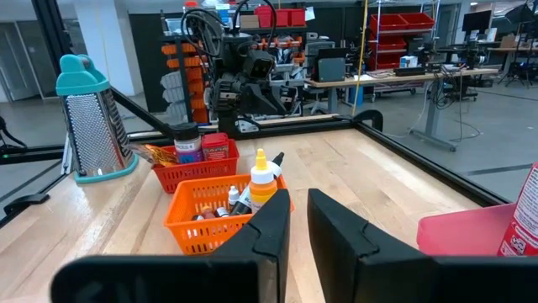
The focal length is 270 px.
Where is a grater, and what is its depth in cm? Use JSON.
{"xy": [105, 160], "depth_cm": 56.4}
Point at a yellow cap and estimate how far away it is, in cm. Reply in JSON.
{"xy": [261, 156], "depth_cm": 32.8}
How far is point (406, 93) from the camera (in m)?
4.993
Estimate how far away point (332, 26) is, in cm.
364.4
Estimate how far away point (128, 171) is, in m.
0.583
